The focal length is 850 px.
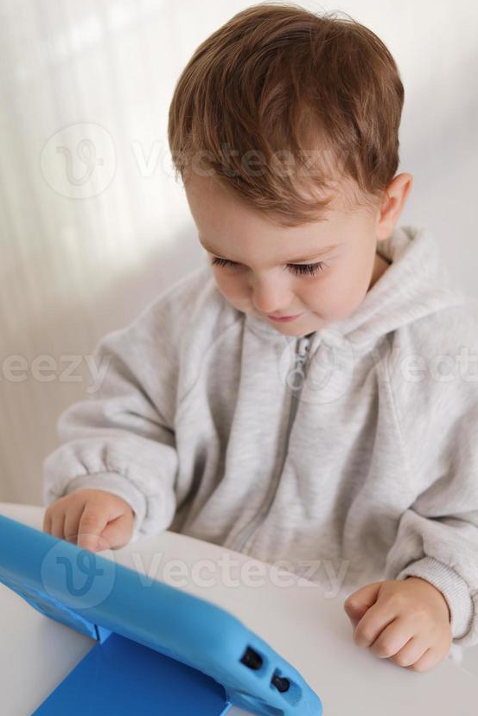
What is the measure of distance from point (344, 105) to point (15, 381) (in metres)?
0.92

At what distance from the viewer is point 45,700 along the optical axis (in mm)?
611

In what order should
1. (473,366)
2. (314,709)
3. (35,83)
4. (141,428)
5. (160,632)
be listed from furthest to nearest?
(35,83)
(141,428)
(473,366)
(314,709)
(160,632)

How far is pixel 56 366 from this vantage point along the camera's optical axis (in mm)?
1453

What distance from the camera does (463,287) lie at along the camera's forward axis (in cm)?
183

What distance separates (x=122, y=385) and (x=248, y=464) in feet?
0.55

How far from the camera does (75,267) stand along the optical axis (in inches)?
55.6

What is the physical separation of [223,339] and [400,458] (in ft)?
0.74

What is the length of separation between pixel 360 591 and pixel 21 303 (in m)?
0.87

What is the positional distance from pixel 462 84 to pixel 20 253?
93 centimetres

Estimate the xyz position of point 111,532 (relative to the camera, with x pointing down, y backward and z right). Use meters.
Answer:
(0.16, -0.78, -0.12)

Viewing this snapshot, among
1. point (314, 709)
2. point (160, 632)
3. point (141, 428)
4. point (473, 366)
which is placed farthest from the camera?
point (141, 428)

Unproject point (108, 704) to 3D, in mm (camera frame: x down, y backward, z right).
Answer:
(244, -591, -92)

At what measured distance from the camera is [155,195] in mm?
1431

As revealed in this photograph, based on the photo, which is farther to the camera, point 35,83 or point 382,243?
point 35,83

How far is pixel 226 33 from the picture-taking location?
702 mm

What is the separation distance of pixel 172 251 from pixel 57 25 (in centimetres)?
42

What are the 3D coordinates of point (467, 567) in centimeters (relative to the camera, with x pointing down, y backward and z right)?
(17, -70, 19)

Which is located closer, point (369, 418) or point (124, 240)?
point (369, 418)

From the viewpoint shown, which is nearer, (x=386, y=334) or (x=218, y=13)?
(x=386, y=334)

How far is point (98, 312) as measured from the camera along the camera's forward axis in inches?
57.9

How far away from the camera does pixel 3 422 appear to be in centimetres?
144

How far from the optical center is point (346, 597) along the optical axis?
2.24 ft
